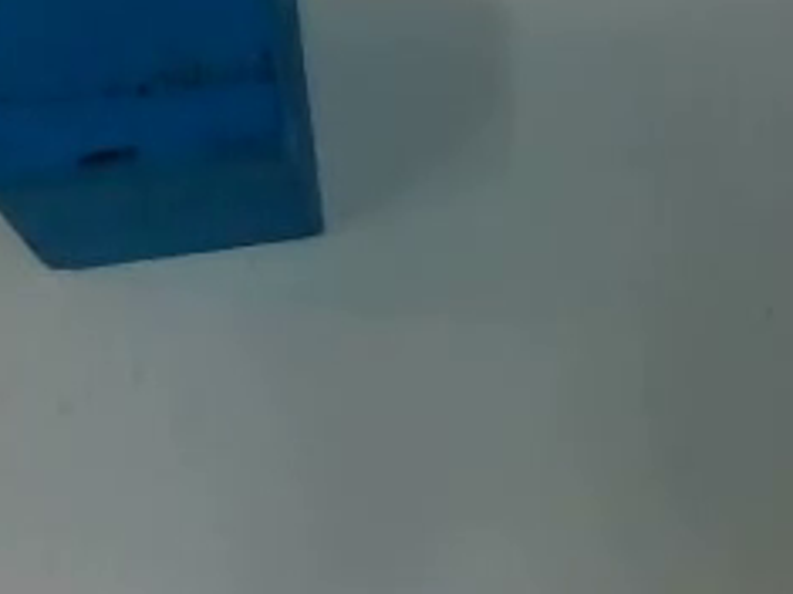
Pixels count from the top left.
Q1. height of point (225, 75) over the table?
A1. Around 5.2 cm

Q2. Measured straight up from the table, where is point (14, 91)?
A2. Around 5.2 cm

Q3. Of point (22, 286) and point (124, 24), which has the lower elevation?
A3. Point (22, 286)

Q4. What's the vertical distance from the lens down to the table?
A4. Around 34.7 cm

